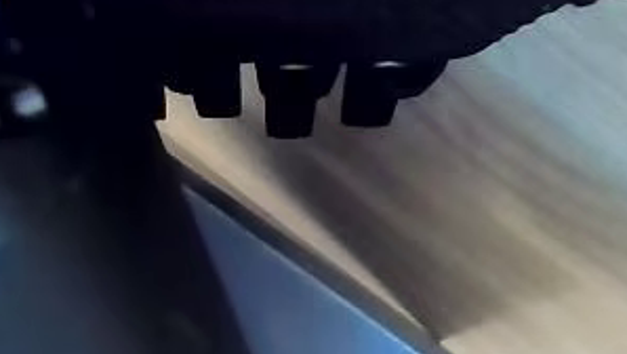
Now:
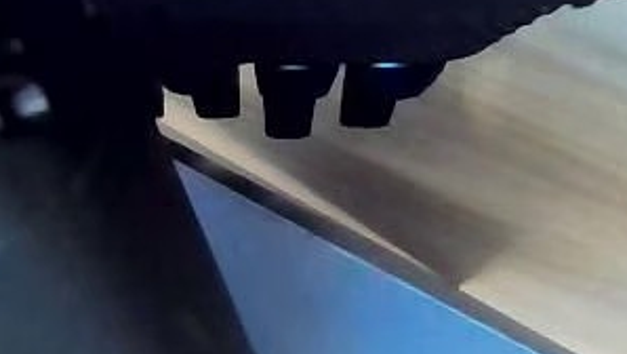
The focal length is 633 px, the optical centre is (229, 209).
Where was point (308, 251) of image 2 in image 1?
moved
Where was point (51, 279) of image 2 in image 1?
on the gripper
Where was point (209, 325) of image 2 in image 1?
on the gripper
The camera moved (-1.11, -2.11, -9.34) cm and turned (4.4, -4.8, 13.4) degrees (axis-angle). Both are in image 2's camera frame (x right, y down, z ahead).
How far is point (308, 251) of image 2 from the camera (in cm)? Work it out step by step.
In image 1: it moved, so can't triangulate
Estimated depth ≈ 10.9 cm
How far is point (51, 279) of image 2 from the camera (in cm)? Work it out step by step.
In image 1: it moves with the camera, so can't triangulate
Estimated depth ≈ 6.1 cm
